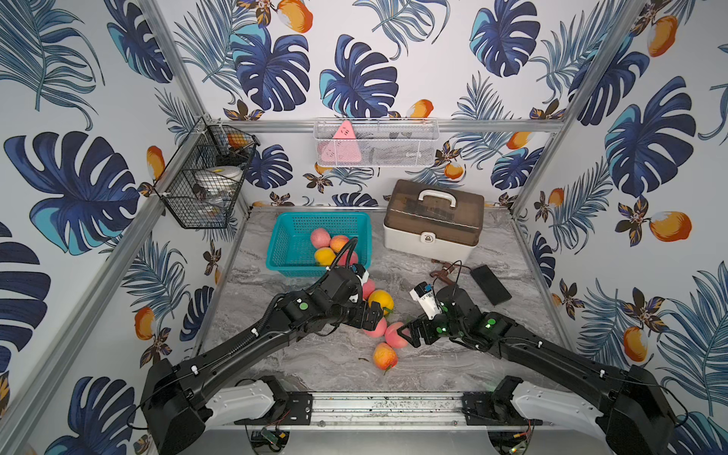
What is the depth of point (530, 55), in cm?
80.2
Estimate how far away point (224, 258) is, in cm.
112.1
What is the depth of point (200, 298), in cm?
95.6
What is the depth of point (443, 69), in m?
0.83
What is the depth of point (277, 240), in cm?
102.1
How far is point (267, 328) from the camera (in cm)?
48.7
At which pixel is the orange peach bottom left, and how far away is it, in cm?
(385, 356), 79.2 cm
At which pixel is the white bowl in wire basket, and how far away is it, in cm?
(219, 181), 81.8 cm
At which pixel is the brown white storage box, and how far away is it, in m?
(422, 219), 0.932 m
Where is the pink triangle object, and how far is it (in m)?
(344, 148), 0.910 m
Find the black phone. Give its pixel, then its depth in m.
(488, 281), 0.998 m
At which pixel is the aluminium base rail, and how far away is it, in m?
(295, 410), 0.752 m
